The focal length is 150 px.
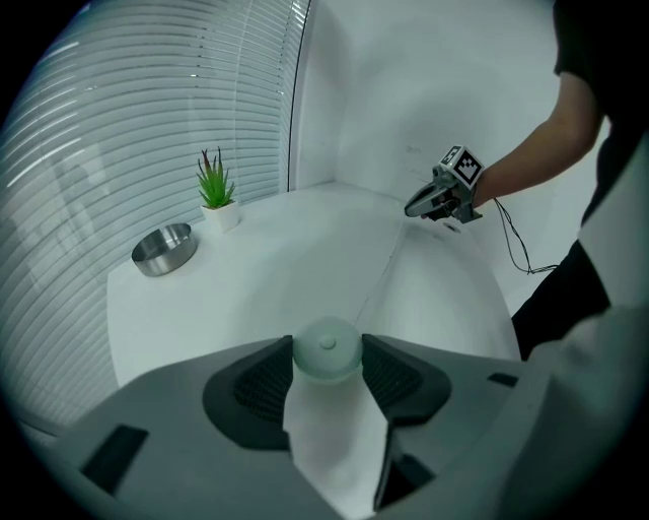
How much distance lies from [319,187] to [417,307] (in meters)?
0.514

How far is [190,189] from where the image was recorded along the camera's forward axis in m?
0.242

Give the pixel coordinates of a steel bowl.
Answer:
[164, 249]

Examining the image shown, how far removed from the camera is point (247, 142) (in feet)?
0.993

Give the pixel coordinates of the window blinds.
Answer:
[142,122]

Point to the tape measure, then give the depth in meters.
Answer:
[327,351], 0.096 meters

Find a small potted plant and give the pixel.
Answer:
[215, 188]

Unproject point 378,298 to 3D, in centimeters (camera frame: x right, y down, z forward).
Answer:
(6.8, 4.9, 18.6)

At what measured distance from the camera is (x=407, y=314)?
17.0 cm

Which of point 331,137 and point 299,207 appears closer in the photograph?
point 299,207

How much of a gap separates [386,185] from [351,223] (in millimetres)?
380

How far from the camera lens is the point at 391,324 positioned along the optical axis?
0.159 meters

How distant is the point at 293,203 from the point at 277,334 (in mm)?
340

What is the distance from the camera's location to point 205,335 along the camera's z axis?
4.79 inches

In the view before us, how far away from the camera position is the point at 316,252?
0.796 ft

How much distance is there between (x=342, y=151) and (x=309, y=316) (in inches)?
27.17

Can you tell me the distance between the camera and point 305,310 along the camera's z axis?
0.535ft

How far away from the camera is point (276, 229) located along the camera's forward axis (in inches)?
11.14

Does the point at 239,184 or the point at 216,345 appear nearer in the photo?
the point at 216,345

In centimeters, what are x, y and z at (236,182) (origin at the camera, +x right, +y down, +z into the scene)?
(-22.4, -19.7, 33.3)
